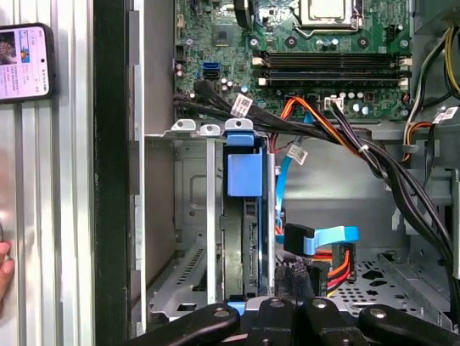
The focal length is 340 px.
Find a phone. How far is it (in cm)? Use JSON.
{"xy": [27, 44], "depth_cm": 34.6}
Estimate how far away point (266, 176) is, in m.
0.219
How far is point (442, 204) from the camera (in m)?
0.355
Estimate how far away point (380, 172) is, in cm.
29.0
